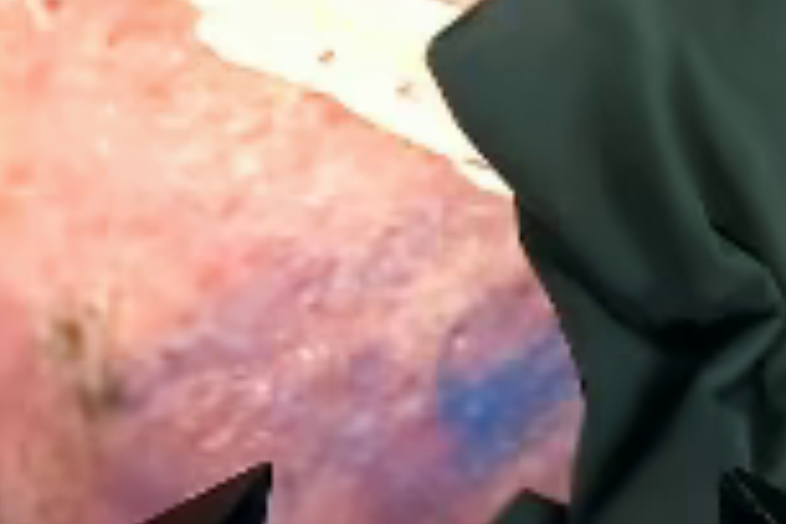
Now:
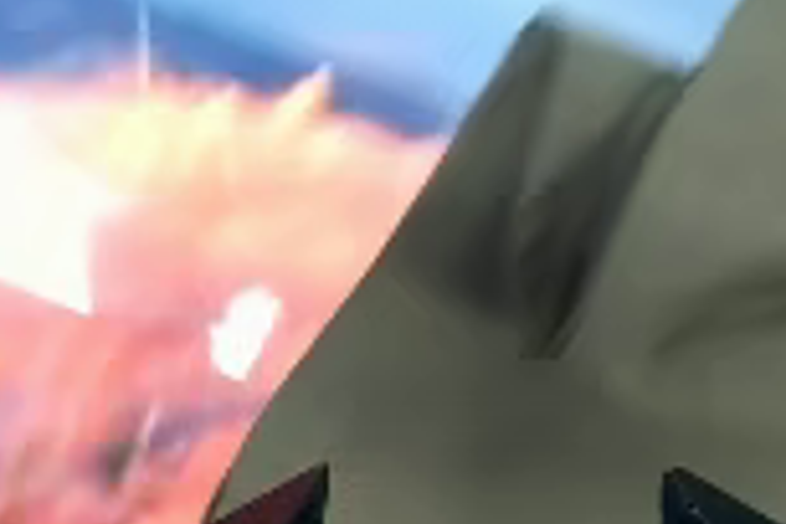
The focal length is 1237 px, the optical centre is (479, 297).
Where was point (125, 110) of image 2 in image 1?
out of view
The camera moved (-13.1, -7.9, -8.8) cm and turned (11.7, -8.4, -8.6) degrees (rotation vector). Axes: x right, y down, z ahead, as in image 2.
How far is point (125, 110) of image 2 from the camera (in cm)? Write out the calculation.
In image 1: out of view, so can't triangulate
Depth by eye ~ 29.5 cm
